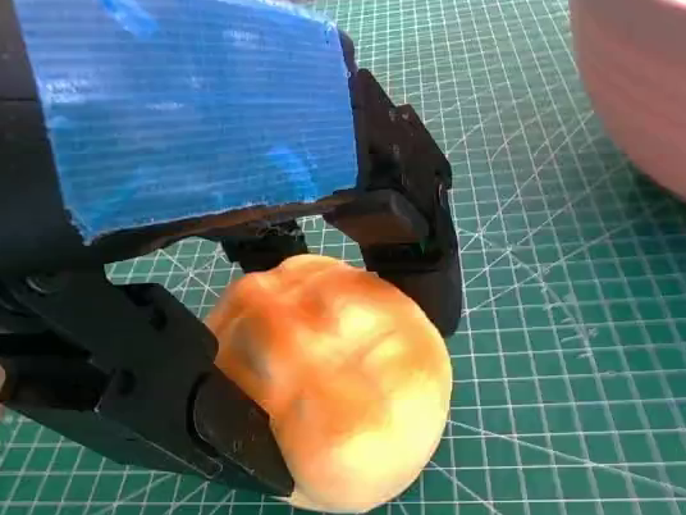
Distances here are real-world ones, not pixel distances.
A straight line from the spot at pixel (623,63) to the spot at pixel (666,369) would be 9.4 cm long.
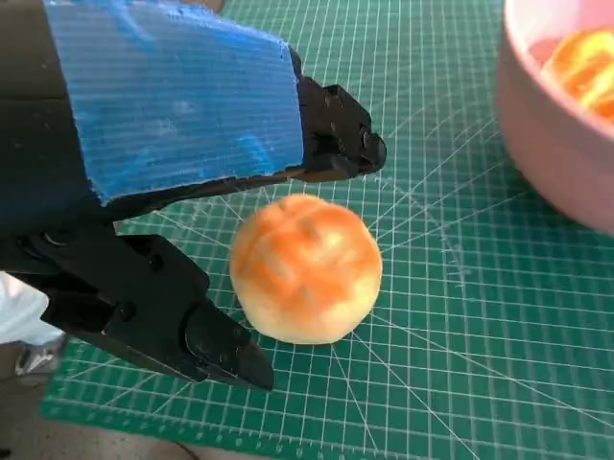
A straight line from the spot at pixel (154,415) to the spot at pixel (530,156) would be 21.8 cm long.
